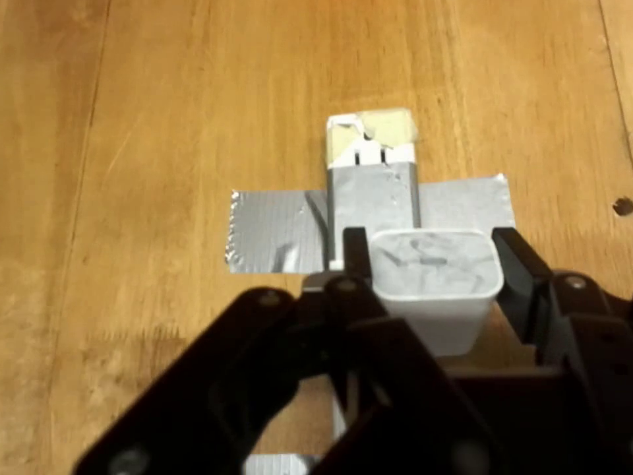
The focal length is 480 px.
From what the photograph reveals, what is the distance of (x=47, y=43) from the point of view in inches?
13.83

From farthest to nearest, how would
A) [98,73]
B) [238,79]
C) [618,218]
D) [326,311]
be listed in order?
1. [98,73]
2. [238,79]
3. [618,218]
4. [326,311]

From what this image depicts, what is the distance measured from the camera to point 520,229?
0.243 metres

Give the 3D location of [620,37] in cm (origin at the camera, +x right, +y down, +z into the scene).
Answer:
(17.1, -11.3, 26.1)

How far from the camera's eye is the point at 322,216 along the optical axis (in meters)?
0.267

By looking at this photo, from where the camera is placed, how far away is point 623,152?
0.242 meters

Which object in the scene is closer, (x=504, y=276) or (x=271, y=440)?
(x=504, y=276)

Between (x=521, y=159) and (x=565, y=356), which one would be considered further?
(x=521, y=159)

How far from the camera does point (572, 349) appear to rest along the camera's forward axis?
0.293ft

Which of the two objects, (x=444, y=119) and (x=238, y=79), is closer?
(x=444, y=119)

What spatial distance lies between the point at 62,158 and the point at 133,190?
0.190 feet

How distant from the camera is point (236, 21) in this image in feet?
1.060

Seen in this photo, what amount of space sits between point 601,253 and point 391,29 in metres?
0.179

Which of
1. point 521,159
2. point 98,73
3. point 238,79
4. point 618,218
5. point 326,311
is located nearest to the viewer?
point 326,311

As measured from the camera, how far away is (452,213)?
25.3cm

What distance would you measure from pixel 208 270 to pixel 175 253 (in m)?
0.023

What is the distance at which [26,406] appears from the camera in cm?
27.4

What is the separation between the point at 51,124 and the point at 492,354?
0.304m

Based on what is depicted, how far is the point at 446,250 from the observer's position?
154 millimetres

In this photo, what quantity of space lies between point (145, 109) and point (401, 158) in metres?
0.175

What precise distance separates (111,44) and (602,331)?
349 millimetres

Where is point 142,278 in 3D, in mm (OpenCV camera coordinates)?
(-98, 23, 282)

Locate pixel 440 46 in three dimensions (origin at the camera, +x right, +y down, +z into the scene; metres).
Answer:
(0.074, -0.114, 0.285)
